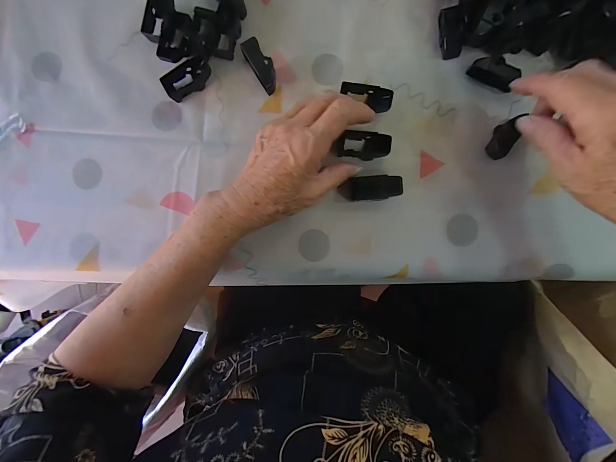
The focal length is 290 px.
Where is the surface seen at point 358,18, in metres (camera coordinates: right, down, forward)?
(0.051, -0.211, 0.290)

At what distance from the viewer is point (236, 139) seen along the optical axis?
0.982 feet

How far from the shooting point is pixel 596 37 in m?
0.267

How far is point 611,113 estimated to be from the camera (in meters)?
0.180

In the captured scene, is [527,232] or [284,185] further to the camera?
[527,232]

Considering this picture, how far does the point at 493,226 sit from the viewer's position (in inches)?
11.24

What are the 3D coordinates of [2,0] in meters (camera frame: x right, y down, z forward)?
(-0.320, -0.241, 0.305)

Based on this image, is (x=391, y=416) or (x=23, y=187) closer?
(x=391, y=416)

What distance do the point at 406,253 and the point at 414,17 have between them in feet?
0.774

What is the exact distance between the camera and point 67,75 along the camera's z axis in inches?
11.95

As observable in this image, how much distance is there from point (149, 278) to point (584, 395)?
425mm

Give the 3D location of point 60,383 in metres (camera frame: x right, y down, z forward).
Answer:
(-0.187, 0.115, 0.220)

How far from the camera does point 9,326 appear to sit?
0.813m

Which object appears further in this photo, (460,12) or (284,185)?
(460,12)

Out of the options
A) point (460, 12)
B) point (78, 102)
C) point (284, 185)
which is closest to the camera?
point (284, 185)

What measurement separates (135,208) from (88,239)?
0.195ft

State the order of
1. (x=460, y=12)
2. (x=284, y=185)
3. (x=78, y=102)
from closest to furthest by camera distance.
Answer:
(x=284, y=185) < (x=460, y=12) < (x=78, y=102)

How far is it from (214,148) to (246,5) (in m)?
0.151

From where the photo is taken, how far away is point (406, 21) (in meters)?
0.290

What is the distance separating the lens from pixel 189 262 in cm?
24.2

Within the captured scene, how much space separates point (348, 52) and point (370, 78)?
0.111 ft

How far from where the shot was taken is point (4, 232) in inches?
12.07

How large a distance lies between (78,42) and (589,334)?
0.714 metres
